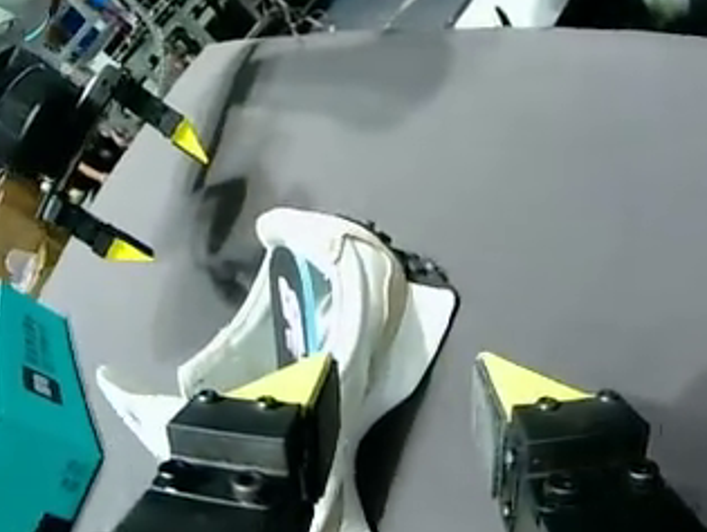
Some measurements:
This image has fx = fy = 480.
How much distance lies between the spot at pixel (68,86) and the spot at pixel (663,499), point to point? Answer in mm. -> approx. 362 millimeters
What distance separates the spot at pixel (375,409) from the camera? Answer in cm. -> approx. 28 centimeters
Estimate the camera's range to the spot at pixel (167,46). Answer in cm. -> approx. 211 centimeters
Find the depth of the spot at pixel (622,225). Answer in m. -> approx. 0.25 meters
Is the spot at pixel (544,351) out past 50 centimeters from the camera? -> no
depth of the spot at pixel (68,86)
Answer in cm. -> approx. 27 centimeters
